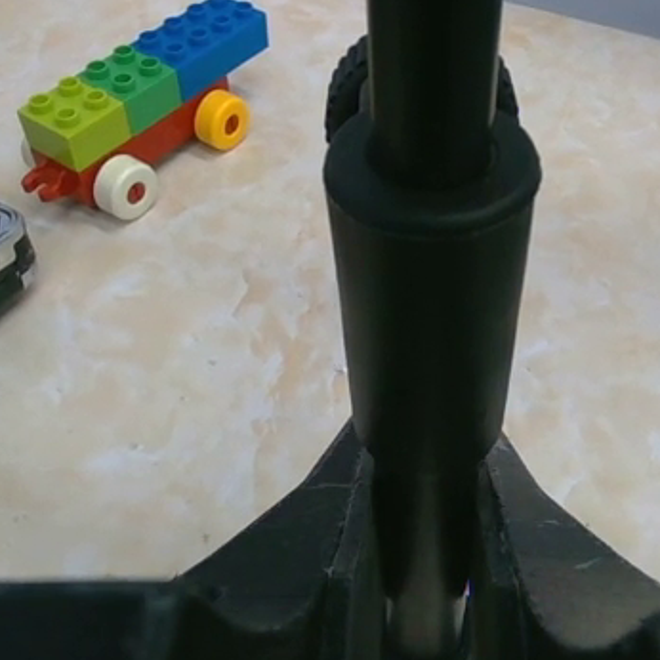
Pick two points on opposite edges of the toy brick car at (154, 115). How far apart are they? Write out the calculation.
Actual size ≈ 11.9 cm
Edge pixels: (27, 190), (240, 66)
Size in the image = sqrt((240 - 27)^2 + (190 - 66)^2) = 246 px
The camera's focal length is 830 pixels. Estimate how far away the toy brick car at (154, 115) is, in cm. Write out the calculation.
Distance from the camera = focal length * actual size / size in the image = 830 * 11.9 / 246 = 40.2 cm
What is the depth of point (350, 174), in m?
0.08
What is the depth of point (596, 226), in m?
0.39
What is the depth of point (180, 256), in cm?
36.4
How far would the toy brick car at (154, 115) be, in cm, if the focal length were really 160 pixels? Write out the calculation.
Distance from the camera = focal length * actual size / size in the image = 160 * 11.9 / 246 = 7.7 cm
